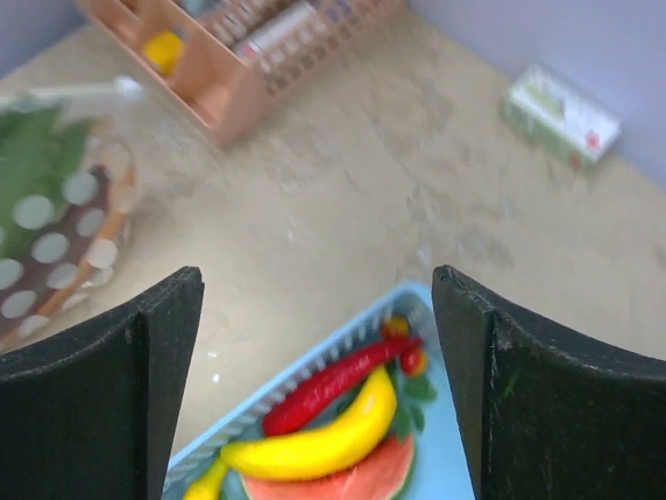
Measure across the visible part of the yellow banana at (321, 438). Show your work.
Real span ~ 13.5 cm
Edge pixels: (248, 476), (396, 400)
Span in the image = sqrt((396 - 248)**2 + (476 - 400)**2) = 166 px
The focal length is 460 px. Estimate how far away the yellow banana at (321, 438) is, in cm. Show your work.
Depth = focal length * real span / span in the image = 460 * 13.5 / 166 = 37.4 cm
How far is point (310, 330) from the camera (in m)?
0.44
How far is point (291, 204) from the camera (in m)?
0.49
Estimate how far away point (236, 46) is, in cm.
54.2
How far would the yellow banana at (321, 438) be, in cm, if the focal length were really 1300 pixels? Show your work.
Depth = focal length * real span / span in the image = 1300 * 13.5 / 166 = 105.7 cm
